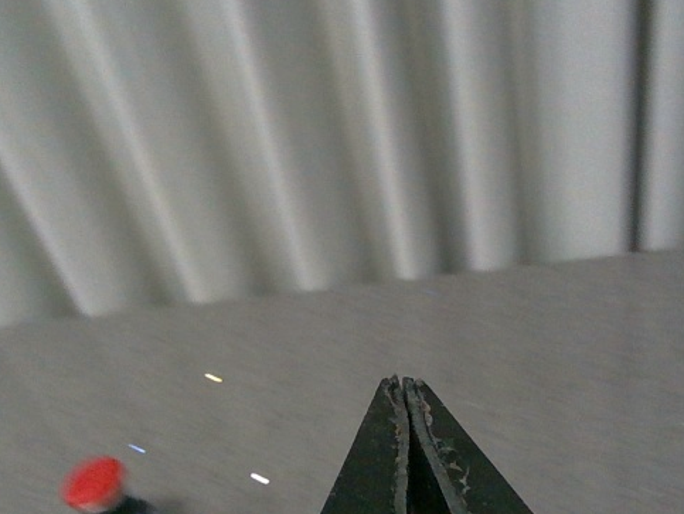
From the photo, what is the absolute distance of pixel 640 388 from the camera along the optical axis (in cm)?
42.5

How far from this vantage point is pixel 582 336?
1.612ft

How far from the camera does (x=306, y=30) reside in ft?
1.773

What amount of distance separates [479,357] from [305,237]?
0.234 meters

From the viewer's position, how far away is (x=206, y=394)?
0.527 m

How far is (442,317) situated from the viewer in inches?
21.90

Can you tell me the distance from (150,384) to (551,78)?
0.488 meters

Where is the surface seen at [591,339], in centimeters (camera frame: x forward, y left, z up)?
(48.6, -21.5, -7.1)

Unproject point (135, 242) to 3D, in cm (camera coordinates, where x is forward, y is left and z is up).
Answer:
(68.6, 25.3, 1.7)

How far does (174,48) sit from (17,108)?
17.8 centimetres

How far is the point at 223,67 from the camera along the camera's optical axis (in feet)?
1.843

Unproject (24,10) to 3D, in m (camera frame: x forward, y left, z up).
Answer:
(0.542, 0.307, 0.238)

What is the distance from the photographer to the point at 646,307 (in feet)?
1.660

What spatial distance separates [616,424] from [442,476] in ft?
1.279

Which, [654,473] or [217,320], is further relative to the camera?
[217,320]

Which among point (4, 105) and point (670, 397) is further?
point (4, 105)

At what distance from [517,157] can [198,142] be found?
334mm

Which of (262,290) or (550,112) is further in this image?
(262,290)

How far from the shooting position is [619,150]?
0.540 meters

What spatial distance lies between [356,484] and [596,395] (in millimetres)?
414

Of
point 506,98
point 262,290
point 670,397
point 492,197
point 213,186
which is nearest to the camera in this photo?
point 670,397

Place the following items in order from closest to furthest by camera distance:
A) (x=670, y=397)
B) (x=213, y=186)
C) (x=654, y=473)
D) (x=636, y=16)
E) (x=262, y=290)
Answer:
(x=654, y=473) → (x=670, y=397) → (x=636, y=16) → (x=213, y=186) → (x=262, y=290)

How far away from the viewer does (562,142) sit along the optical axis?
55.8 centimetres
